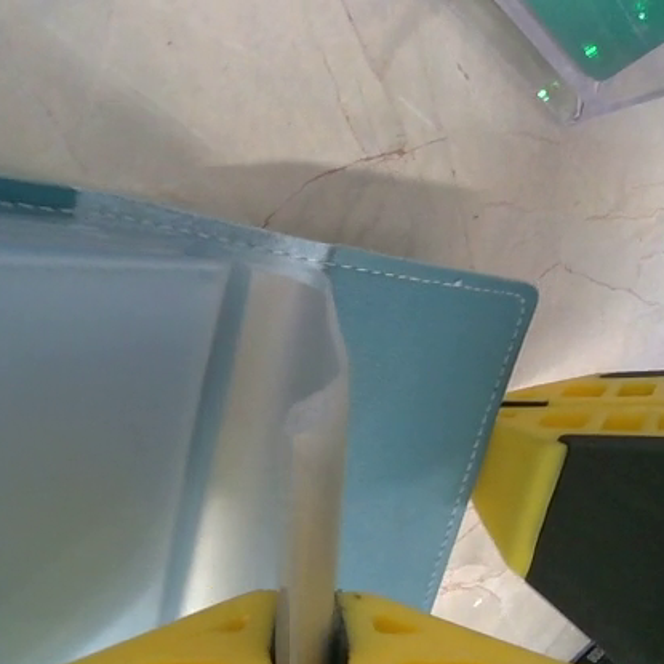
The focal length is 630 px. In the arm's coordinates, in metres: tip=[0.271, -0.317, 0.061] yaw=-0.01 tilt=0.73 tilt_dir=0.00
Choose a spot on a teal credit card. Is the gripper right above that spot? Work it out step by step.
Teal credit card: pixel (605, 36)
Where the gripper would land: (186, 518)
Offset right in the picture ~ 0.107 m
Offset up in the picture ~ 0.081 m
Picture right, in the arm's axes = (cos(yaw), sin(yaw)) = (cos(-0.01), sin(-0.01)) = (1.000, -0.010)
Picture up, in the arm's axes = (-sin(yaw), cos(yaw)) = (0.010, 1.000)
Move = offset right * picture right + offset up * picture up = 0.107 * (1.000, -0.010) + 0.081 * (0.010, 1.000) = (0.108, 0.080) m
Target = tip + move = (0.271, -0.317) + (0.108, 0.080) = (0.379, -0.237) m
Length of the move = sqrt(0.108**2 + 0.080**2) = 0.134 m
Lined up (within 0.02 m)? 0.134 >= 0.02, so no
